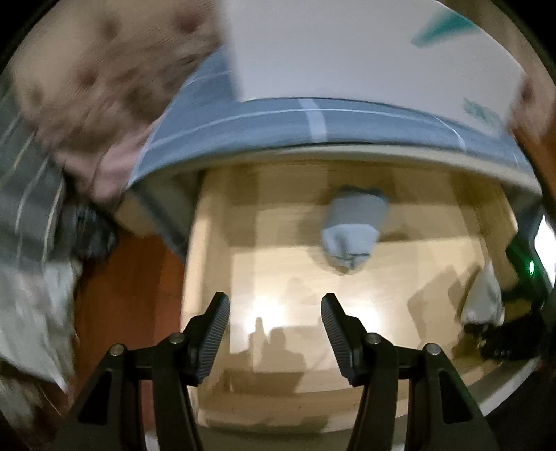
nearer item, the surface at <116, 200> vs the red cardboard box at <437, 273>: not in view
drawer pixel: <215, 278>
